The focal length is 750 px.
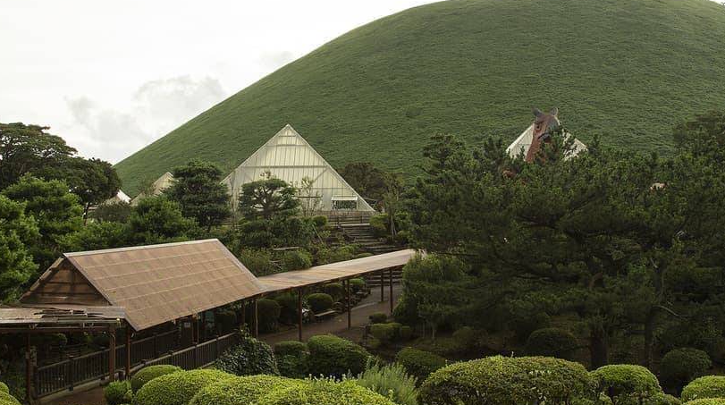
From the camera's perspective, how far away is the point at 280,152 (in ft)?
169

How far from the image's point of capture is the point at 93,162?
48.7 meters

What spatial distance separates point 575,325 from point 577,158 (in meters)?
4.78

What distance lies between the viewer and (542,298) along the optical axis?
19619mm

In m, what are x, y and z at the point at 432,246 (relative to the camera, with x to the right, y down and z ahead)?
(2.06, 1.29, 22.53)

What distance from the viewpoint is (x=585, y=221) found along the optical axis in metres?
20.4

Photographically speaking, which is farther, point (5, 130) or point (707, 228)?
point (5, 130)

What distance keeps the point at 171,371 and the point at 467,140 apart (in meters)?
62.1

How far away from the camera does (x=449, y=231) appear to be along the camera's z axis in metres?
21.5

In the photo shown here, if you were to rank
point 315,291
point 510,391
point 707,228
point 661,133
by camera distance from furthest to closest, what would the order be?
point 661,133 > point 315,291 > point 707,228 > point 510,391

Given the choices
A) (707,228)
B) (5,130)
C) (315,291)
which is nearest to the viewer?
(707,228)

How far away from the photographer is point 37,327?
46.4 ft

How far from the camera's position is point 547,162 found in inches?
897

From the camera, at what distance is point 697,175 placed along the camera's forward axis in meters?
20.1

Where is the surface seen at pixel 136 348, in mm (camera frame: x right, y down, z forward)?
(-5677, 3644, 18722)

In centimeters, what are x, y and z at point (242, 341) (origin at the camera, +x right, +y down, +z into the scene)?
(-316, 365, 1974)

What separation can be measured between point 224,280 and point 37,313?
6465 millimetres

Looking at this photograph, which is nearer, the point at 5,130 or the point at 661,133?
the point at 5,130

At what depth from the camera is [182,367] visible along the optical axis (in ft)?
57.4

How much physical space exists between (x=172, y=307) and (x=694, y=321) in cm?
1386

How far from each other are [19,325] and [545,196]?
1318 cm

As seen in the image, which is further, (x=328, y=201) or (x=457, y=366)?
(x=328, y=201)

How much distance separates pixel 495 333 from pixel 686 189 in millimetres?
7652
